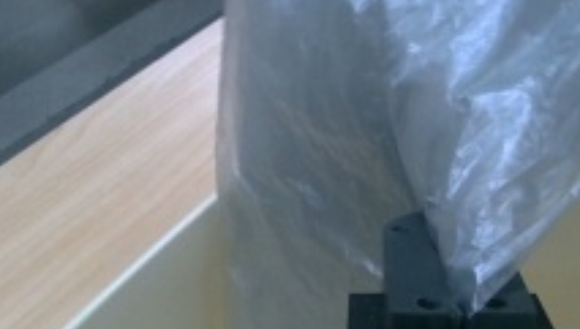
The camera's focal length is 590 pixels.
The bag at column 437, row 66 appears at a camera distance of 10.0 cm.
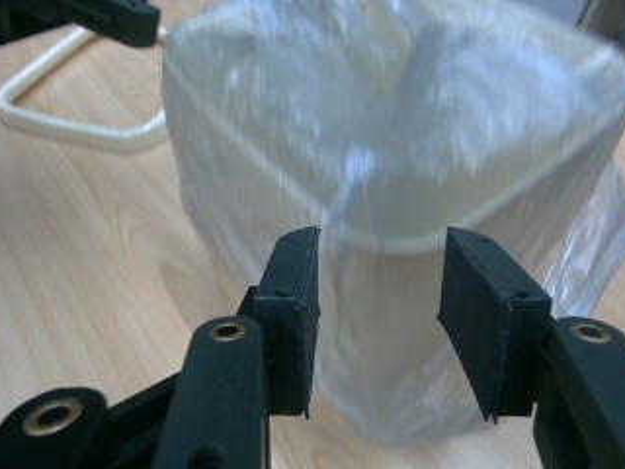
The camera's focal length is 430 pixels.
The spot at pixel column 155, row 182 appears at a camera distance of 33.7 cm.
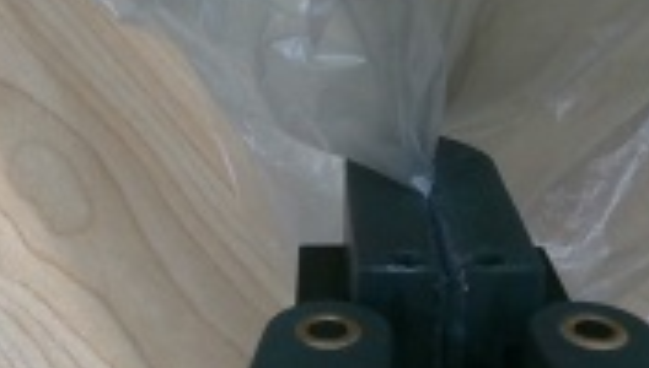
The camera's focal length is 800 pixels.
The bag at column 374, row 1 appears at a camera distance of 11.3 cm.
